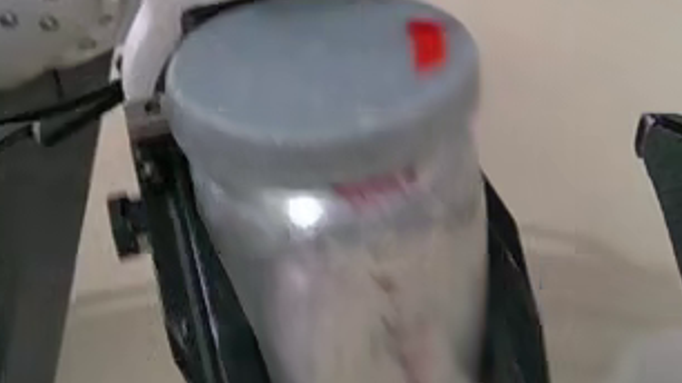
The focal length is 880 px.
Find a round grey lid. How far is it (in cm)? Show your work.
Pixel: (313, 87)
Endpoints: (166, 89), (478, 89)
Size in the image = 478 - 166 = 312 px
Real size ≈ 4.7 cm
Distance from the camera = focal length * real size / size in the image = 880 * 4.7 / 312 = 13.3 cm
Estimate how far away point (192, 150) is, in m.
0.133
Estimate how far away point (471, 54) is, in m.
0.130
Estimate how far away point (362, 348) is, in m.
0.130
